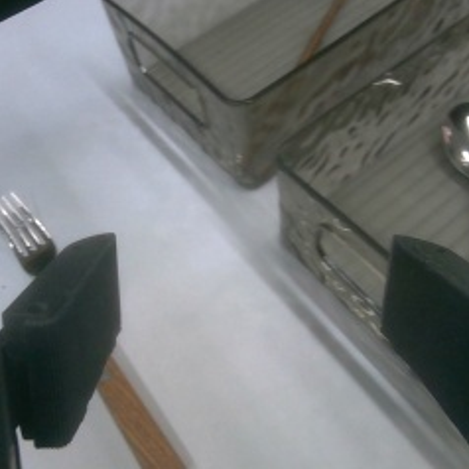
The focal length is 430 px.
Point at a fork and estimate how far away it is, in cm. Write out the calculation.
Position in the image: (20, 225)
Opposite edges: (9, 240), (41, 221)
Apparent size = sqrt((41 - 9)**2 + (240 - 221)**2) = 37 px
True size ~ 2.3 cm
Distance from the camera = focal length * true size / apparent size = 430 * 2.3 / 37 = 26.7 cm
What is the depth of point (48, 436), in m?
0.068
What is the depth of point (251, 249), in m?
0.254
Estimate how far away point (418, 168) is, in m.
0.263
